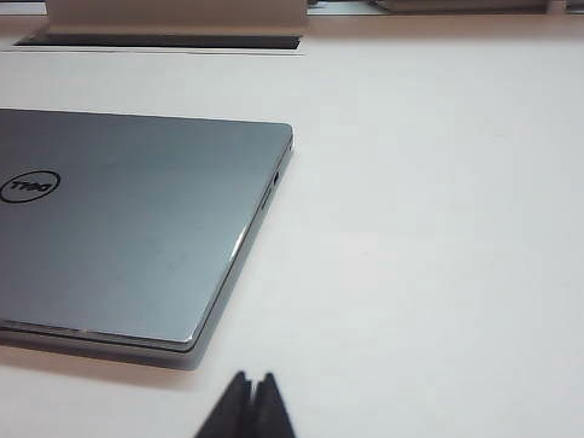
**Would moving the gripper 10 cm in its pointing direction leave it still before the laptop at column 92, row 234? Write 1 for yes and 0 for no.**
1

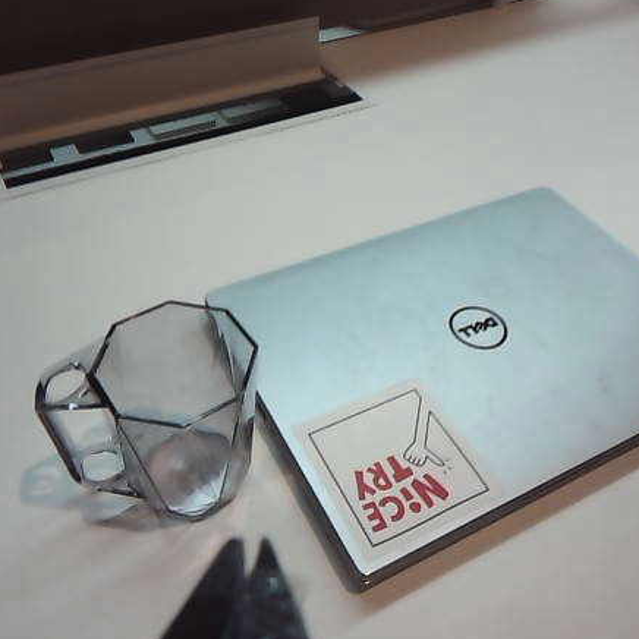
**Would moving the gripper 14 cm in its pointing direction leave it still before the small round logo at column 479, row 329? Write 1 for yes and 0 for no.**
1

